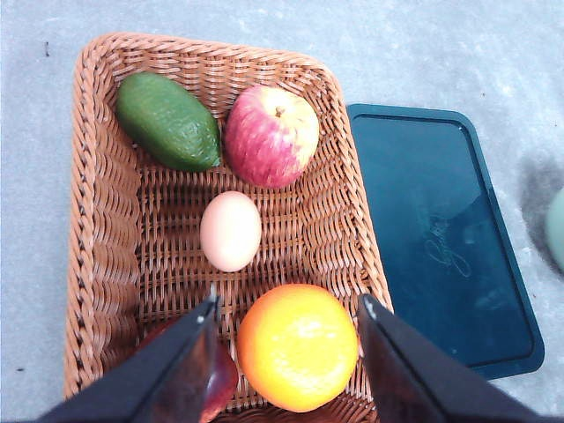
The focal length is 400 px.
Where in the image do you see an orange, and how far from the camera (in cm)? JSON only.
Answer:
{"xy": [298, 346], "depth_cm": 23.9}

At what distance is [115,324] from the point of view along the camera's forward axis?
0.244 m

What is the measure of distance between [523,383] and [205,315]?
1.197 feet

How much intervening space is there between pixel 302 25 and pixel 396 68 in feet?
0.383

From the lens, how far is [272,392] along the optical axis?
23.9 cm

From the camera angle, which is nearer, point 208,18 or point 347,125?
point 347,125

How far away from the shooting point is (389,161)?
0.402 meters

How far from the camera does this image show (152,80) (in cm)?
27.9

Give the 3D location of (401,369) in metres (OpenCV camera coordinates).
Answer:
(0.023, 0.034, 0.087)

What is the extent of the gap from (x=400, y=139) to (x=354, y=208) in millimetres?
153

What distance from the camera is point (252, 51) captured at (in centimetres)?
32.0

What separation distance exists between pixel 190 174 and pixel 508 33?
497 mm

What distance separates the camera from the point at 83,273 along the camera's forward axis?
223 mm

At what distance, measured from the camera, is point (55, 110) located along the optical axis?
31.9 centimetres

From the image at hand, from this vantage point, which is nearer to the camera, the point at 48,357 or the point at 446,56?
the point at 48,357

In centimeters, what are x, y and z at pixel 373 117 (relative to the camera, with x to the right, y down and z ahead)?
(8.3, -9.7, 41.6)

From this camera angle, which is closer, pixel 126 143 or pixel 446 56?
pixel 126 143

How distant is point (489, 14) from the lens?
0.561m
